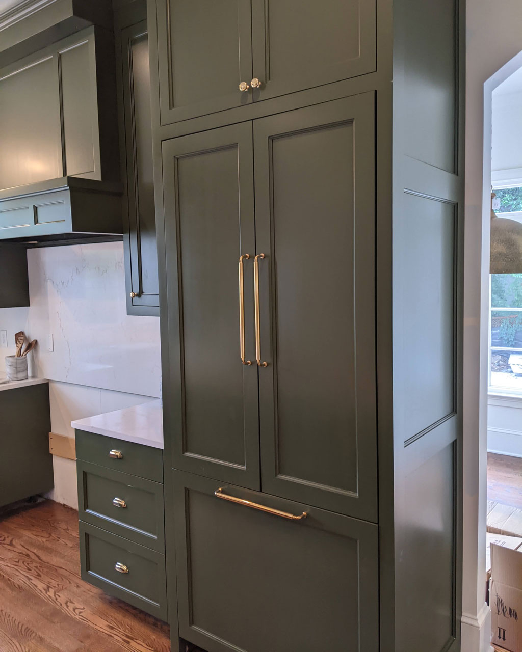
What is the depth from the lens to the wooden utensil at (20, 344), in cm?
375.6
